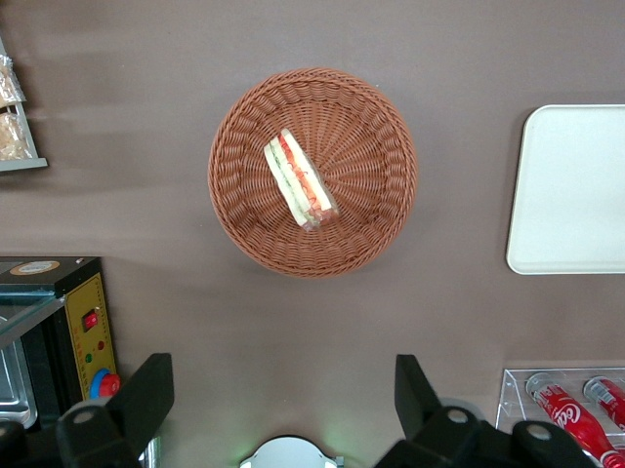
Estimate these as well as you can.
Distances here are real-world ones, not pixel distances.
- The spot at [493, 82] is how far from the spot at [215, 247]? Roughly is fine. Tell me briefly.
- I'd say 49 cm.
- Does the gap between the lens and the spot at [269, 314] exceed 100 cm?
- no
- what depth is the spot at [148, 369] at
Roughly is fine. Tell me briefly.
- Looks like 13 cm.
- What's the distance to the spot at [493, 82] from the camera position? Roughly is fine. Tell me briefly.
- It's 55 cm away.
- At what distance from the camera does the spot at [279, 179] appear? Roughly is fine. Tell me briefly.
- 50 cm, roughly.
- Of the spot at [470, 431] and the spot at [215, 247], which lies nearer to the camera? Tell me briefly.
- The spot at [470, 431] sits closer.
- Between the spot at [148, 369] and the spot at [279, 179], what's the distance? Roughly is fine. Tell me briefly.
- Looks like 39 cm.
